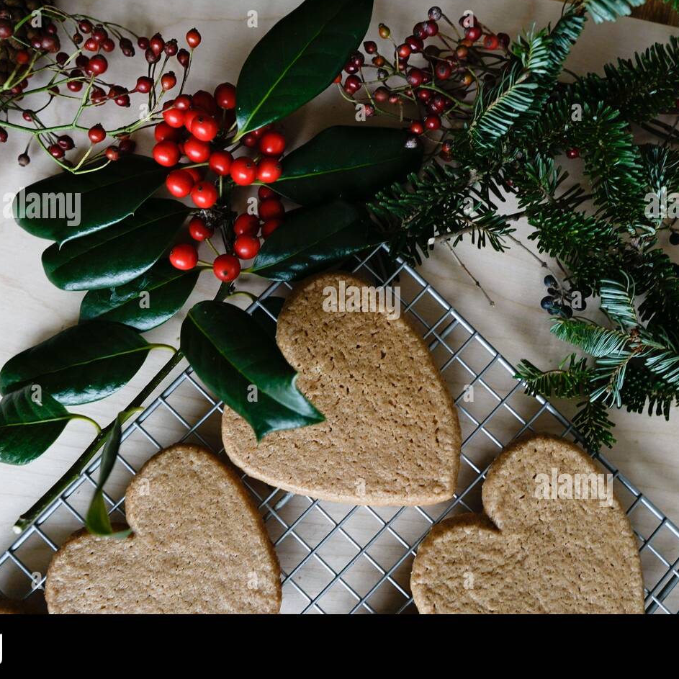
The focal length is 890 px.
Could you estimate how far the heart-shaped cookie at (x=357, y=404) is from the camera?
32.5cm
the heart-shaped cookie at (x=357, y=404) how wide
8.6cm
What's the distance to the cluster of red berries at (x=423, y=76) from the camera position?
31.9cm
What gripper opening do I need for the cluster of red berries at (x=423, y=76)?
5.9cm
